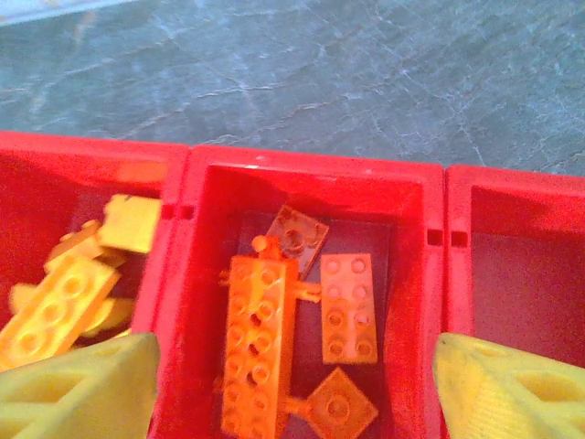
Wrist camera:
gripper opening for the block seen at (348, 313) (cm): 3.1
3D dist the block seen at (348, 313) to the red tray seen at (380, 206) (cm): 6.6
